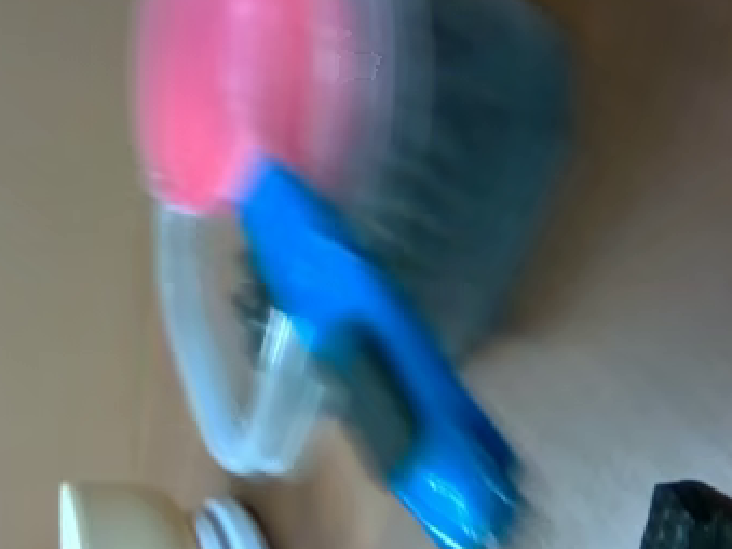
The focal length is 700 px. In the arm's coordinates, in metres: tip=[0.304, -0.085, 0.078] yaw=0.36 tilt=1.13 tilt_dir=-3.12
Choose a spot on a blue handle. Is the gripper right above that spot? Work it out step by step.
Blue handle: pixel (452, 485)
Where the gripper would land: (433, 487)
Error right in the picture ≈ 0.004 m
Error up in the picture ≈ 0.002 m
Picture right, in the arm's axes = (cos(yaw), sin(yaw)) = (cos(0.36), sin(0.36)) = (0.936, 0.352)
Picture up, in the arm's axes = (-sin(yaw), cos(yaw)) = (-0.352, 0.936)
Move = error right × picture right + error up × picture up = 0.004 × (0.936, 0.352) + 0.002 × (-0.352, 0.936) = (0.003, 0.003) m
Target = tip + move = (0.304, -0.085) + (0.003, 0.003) = (0.307, -0.082) m
Length of the move = √(0.003² + 0.003²) = 0.004 m
Lined up (within 0.02 m)? 0.004 < 0.02, so yes
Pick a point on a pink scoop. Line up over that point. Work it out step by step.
Pink scoop: pixel (240, 96)
Where the gripper would land: (433, 487)
Error right in the picture ≈ -0.064 m
Error up in the picture ≈ 0.062 m
Picture right, in the arm's axes = (cos(yaw), sin(yaw)) = (cos(0.36), sin(0.36)) = (0.936, 0.352)
Picture up, in the arm's axes = (-sin(yaw), cos(yaw)) = (-0.352, 0.936)
Move = error right × picture right + error up × picture up = -0.064 × (0.936, 0.352) + 0.062 × (-0.352, 0.936) = (-0.082, 0.036) m
Target = tip + move = (0.304, -0.085) + (-0.082, 0.036) = (0.222, -0.049) m
Length of the move = √((-0.082)² + 0.036²) = 0.090 m
Lined up before moving (within 0.02 m)? 0.090 ≥ 0.02, so no
